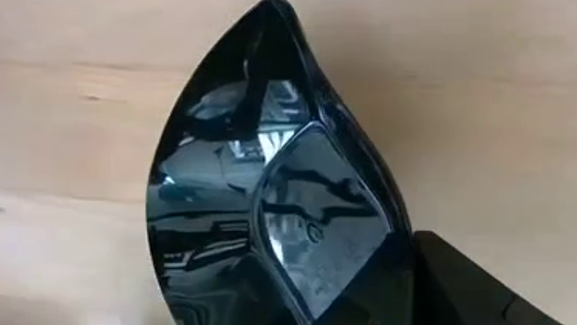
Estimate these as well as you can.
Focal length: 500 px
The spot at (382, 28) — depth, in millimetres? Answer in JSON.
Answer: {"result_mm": 136}
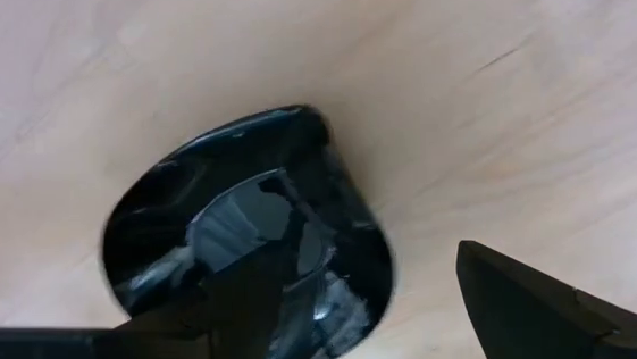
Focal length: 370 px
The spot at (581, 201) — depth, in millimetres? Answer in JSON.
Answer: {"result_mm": 127}
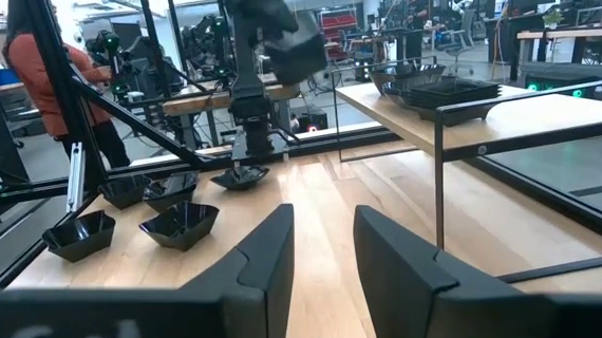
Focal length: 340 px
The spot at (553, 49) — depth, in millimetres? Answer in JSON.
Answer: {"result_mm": 2769}
